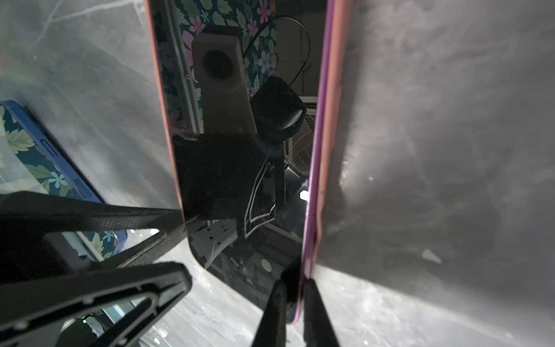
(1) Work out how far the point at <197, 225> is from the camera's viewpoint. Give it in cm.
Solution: 12.3 centimetres
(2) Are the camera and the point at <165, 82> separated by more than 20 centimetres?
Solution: no
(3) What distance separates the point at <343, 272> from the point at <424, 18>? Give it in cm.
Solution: 9.0 centimetres
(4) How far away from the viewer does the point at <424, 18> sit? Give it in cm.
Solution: 5.3 centimetres
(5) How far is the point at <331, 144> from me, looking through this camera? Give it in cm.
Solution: 7.9 centimetres
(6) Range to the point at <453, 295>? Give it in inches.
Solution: 3.1 inches
